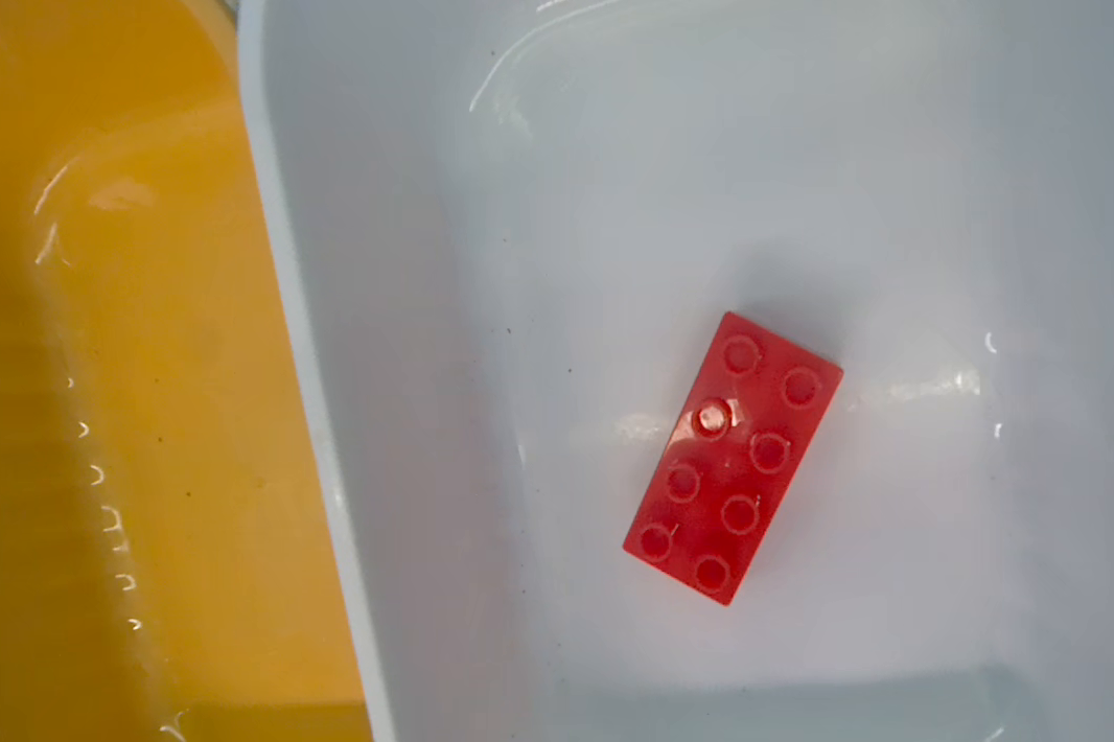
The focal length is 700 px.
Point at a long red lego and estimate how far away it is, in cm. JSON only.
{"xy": [760, 397], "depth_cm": 16.8}
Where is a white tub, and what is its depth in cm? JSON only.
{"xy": [627, 97], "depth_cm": 18.3}
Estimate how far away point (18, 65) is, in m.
0.182
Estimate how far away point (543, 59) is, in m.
0.186
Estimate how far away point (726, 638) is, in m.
0.203
